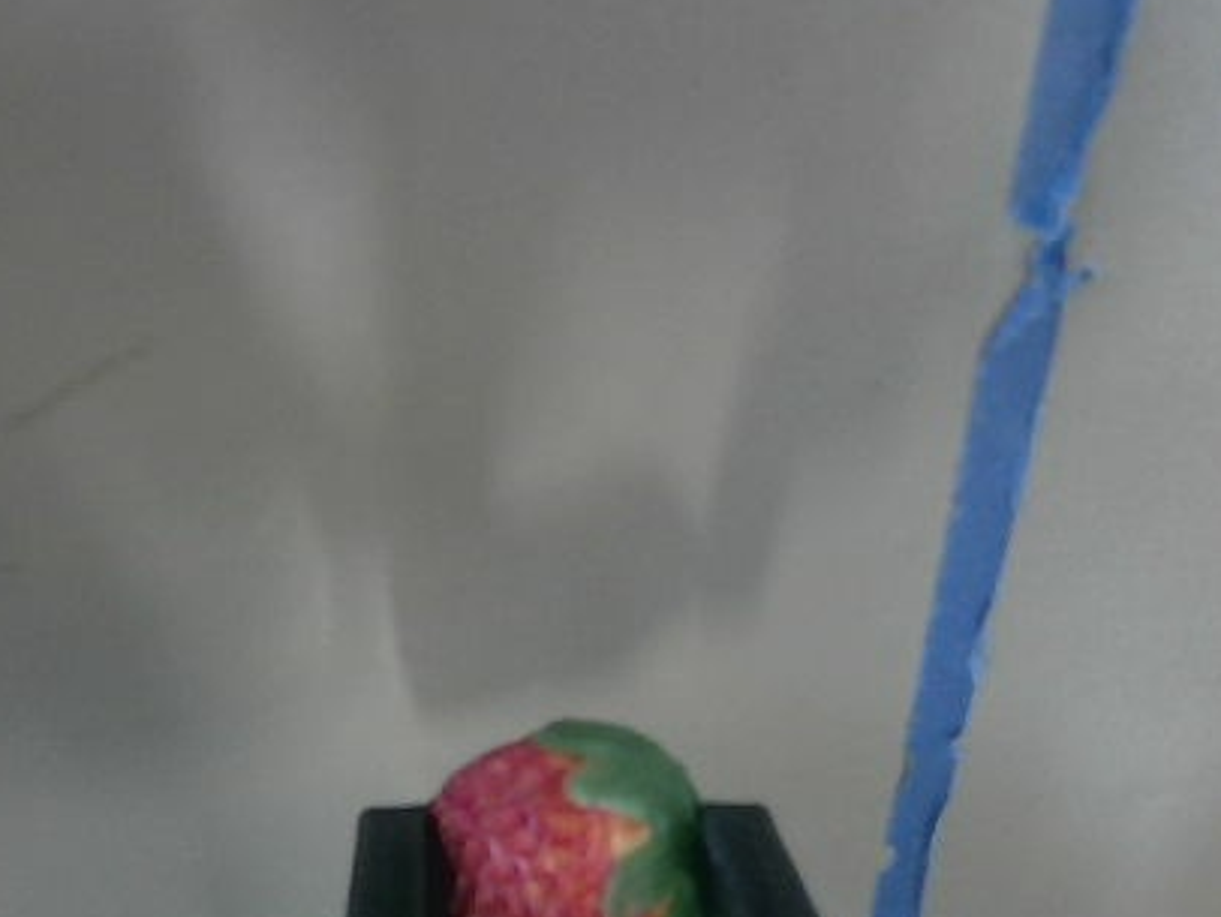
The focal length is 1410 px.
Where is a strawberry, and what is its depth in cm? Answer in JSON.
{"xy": [566, 825], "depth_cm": 13.8}
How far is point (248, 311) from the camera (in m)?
0.14
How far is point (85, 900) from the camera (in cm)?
18.8
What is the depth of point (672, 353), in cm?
15.5
